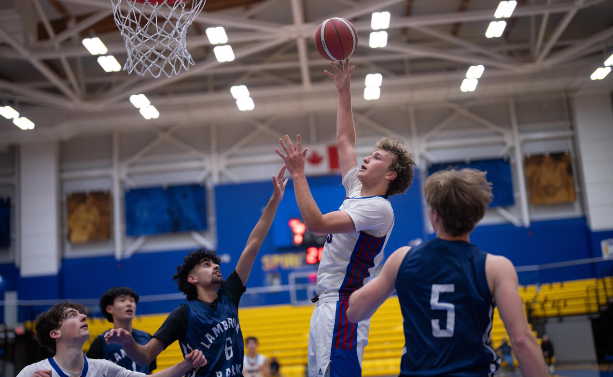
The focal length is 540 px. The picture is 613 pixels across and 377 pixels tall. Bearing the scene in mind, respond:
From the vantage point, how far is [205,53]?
16.7 m

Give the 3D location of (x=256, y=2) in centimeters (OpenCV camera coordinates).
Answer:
(-131, -482, 1403)

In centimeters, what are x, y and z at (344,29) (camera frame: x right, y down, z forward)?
(33, -135, 459)

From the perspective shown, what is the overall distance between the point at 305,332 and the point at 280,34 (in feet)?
23.5

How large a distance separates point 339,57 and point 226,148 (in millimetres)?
13476

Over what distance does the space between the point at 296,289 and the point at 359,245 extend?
10.5 m

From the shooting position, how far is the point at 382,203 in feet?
10.4

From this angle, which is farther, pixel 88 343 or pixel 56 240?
pixel 56 240

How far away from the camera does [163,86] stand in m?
17.1

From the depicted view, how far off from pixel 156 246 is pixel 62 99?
16.9 feet

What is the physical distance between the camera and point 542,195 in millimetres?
16516

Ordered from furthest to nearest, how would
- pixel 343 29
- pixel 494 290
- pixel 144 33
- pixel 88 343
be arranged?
pixel 88 343 > pixel 144 33 > pixel 343 29 > pixel 494 290

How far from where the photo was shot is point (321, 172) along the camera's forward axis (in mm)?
16609

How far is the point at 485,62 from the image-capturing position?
14.4 metres

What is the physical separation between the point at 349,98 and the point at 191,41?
987 cm

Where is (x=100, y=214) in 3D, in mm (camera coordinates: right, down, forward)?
(-6534, 820, 17203)

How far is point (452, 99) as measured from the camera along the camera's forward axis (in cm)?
1678

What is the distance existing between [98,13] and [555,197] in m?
13.6

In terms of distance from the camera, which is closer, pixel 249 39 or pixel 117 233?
pixel 249 39

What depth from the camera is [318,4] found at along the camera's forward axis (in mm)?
14719

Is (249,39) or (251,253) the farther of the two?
(249,39)

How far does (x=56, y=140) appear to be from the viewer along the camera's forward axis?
56.3 ft

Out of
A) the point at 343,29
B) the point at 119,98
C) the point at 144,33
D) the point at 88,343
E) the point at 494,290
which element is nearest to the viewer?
the point at 494,290
